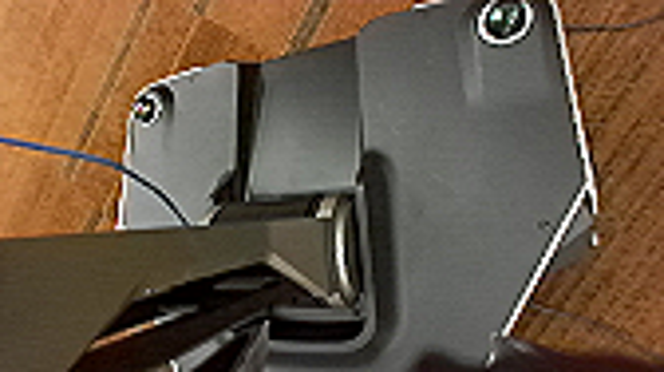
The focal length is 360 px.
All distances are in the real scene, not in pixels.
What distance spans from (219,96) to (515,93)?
393mm

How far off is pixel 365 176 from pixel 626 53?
1.661 ft

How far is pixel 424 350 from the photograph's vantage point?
38.3 centimetres

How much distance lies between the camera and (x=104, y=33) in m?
1.02

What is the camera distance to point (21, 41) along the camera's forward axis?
111.1cm

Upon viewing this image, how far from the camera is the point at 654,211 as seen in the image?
0.55 m

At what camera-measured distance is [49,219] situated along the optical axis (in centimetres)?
108.2

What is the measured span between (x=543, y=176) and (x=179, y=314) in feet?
1.19

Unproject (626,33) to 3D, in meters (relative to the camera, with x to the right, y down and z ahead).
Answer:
(0.482, -0.249, 0.581)

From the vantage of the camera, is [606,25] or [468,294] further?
[606,25]

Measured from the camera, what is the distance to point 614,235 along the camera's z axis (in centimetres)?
56.5

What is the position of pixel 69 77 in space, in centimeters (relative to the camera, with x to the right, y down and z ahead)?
(-78.0, -32.5, 106.2)

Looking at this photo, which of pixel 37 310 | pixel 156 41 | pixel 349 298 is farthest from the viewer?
pixel 156 41

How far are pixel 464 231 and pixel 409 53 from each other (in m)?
0.22

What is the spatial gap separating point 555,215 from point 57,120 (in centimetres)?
128.7

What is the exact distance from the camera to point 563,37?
0.38 m

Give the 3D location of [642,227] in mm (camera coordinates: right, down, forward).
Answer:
(487, 65, 556)

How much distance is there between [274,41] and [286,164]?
442 millimetres

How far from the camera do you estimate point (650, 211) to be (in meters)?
0.55

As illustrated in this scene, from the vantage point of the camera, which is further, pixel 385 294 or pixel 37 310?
pixel 385 294

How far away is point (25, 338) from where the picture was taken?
0.13 metres

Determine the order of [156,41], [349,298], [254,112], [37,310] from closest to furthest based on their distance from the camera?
[37,310] < [349,298] < [254,112] < [156,41]
